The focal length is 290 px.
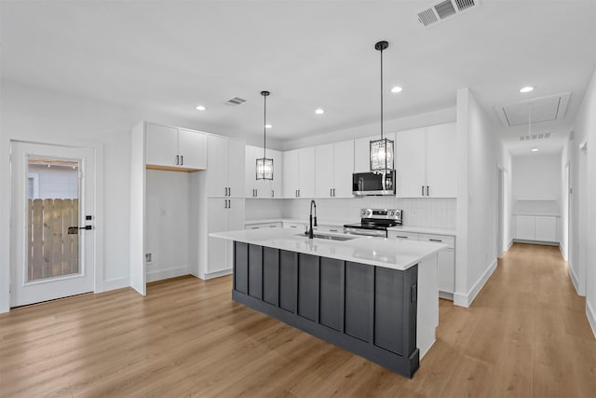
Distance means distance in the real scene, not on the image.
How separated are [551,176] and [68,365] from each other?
1150cm

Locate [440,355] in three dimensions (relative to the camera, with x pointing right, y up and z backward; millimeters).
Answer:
(1241, -1367, -2566)

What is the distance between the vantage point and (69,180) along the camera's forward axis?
159 inches

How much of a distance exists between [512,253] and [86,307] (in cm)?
870

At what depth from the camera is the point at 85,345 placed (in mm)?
2752

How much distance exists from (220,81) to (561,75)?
12.7 feet

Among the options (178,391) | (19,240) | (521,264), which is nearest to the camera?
(178,391)

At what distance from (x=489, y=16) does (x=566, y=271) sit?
18.1 feet

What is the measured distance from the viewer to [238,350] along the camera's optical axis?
267 centimetres

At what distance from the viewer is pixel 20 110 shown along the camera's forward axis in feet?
11.9

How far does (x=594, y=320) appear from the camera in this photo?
297 centimetres

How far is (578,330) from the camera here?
3.07 metres

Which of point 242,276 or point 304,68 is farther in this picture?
point 242,276

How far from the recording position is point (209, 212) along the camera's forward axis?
16.3 feet

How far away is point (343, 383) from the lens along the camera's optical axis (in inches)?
86.1

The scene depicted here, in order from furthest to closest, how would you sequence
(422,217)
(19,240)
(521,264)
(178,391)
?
(521,264) > (422,217) > (19,240) > (178,391)

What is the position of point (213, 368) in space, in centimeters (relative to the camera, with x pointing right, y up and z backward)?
(-69, -138, -239)

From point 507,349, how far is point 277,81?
3.64m

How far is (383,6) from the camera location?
84.7 inches

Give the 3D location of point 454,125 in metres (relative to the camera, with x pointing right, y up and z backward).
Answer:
(2.22, 1.04, -4.16)

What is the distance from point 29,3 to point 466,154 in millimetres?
4492

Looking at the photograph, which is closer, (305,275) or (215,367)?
(215,367)

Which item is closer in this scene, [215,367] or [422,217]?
[215,367]
